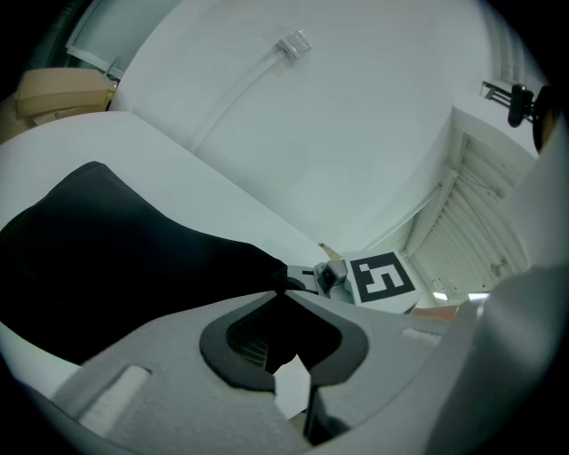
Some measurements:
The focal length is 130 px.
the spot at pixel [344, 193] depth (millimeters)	764
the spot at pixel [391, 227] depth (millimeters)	1425
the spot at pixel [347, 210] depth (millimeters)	891
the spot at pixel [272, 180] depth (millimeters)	581
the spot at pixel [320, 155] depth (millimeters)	552
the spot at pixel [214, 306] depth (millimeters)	76
